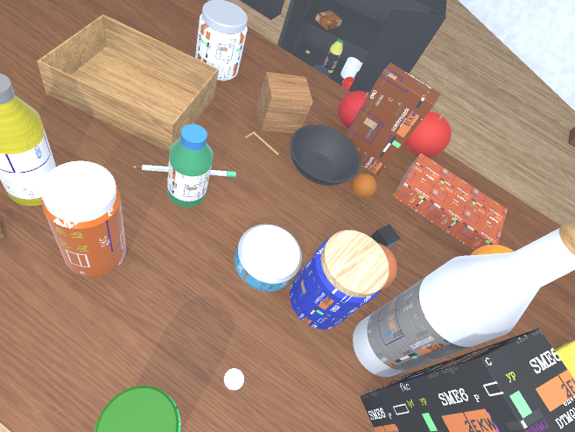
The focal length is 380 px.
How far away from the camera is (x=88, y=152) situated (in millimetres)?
522

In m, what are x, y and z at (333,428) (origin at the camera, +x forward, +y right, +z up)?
(0.427, 0.050, -0.238)

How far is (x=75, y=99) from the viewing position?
54.2cm

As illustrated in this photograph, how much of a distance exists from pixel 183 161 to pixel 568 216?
8.210ft

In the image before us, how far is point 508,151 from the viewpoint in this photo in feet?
7.966

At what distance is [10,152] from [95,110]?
0.624ft

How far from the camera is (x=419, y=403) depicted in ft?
1.187

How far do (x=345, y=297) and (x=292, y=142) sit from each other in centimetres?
29.2

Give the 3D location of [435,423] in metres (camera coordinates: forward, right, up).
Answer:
(0.348, 0.133, -0.187)

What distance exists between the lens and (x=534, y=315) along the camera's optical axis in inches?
23.74

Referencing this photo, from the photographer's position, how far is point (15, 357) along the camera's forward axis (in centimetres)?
37.2

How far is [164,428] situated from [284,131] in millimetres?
497

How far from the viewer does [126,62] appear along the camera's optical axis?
634mm

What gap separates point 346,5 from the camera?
1773 millimetres

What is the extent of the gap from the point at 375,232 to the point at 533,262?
291 mm

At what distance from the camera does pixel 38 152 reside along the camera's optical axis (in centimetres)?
40.3

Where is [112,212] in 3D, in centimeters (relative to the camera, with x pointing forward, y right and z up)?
(35.8, -16.8, 0.4)
